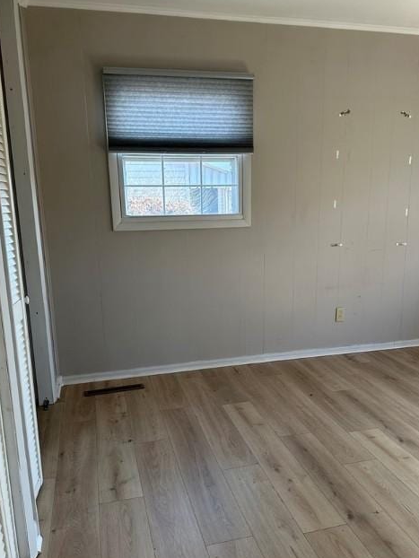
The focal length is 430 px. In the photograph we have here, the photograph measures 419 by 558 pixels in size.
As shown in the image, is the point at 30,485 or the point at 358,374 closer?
the point at 30,485

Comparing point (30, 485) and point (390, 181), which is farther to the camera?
point (390, 181)

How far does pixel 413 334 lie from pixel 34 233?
10.5 feet

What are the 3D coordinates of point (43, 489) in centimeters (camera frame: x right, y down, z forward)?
(-78, 99, 198)

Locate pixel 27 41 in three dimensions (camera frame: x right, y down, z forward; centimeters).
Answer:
(-112, -146, 273)

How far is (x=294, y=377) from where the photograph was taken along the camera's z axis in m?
3.17

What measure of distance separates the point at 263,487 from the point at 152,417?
896mm

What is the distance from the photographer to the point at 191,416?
103 inches

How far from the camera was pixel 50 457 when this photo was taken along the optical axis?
7.33 ft

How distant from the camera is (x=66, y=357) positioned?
309cm

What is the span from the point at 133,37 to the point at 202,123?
2.25 ft

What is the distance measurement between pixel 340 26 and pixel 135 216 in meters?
2.03

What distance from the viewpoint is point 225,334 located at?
336cm

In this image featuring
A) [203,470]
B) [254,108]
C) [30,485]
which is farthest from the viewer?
[254,108]

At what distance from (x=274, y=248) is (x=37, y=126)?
73.1 inches

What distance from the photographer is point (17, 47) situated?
238 centimetres

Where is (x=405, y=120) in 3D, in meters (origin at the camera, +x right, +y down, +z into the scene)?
(1.56, -1.25, 3.43)

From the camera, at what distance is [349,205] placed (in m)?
3.43

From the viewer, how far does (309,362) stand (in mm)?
3450

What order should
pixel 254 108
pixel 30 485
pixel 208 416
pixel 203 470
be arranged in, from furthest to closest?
pixel 254 108 > pixel 208 416 > pixel 203 470 > pixel 30 485

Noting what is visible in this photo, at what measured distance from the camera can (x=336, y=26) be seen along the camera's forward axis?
3.17 m

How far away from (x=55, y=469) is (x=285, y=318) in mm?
2035

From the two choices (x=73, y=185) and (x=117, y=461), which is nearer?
(x=117, y=461)
